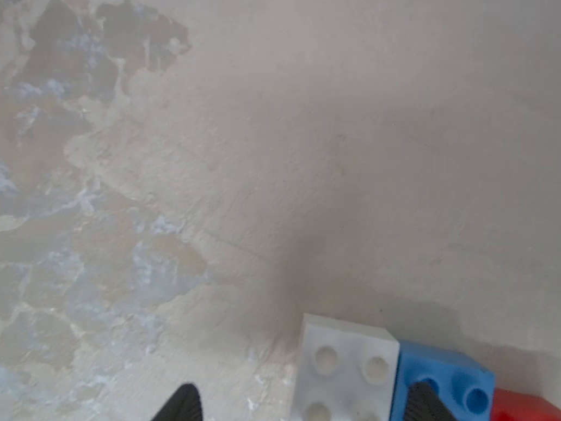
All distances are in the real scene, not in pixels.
the spot at pixel <390, 356> / the spot at pixel <507, 109> distance ... 104 millimeters
distance from camera to the spot at pixel <507, 109> ... 145 millimeters
the spot at pixel <362, 275> to the spot at pixel <404, 208> straight line ... 30 millimeters
depth of the spot at pixel <355, 409> ... 121 millimeters
